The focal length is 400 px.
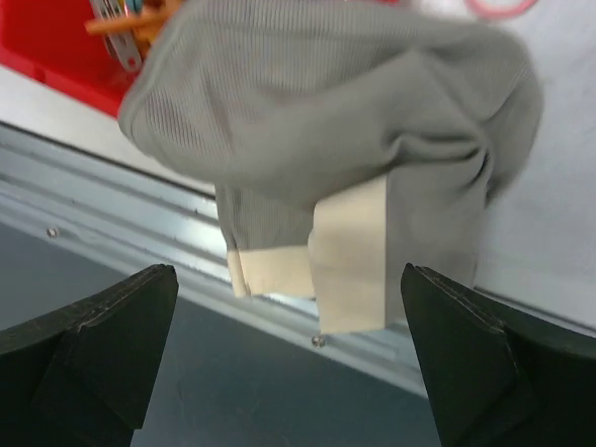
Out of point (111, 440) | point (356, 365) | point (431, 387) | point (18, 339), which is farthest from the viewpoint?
point (356, 365)

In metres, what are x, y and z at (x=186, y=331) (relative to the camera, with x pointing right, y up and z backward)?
(-0.091, -0.088, -0.324)

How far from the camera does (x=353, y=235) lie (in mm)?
193

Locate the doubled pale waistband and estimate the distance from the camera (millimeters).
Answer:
(347,251), 196 millimeters

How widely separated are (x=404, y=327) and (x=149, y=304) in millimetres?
187

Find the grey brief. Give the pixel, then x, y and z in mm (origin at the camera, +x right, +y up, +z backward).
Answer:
(322, 129), at (10, 39, -168)

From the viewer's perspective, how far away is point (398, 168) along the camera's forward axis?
188 millimetres

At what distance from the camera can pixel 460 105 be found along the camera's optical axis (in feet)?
0.602

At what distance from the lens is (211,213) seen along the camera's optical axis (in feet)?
0.921

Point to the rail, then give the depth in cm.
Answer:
(89, 210), 31.4 cm

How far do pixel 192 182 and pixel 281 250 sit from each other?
7.8 centimetres

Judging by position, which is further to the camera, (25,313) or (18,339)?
(25,313)

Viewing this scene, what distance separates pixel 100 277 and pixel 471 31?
32.1cm

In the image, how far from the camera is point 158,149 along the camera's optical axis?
182 millimetres

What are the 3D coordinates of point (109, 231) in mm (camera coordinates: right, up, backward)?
(-151, -6, -315)

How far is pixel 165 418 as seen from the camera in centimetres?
36.8

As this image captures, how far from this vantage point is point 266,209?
0.875 ft

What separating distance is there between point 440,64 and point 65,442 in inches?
7.49

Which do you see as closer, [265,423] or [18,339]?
[18,339]

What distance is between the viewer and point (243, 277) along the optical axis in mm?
285
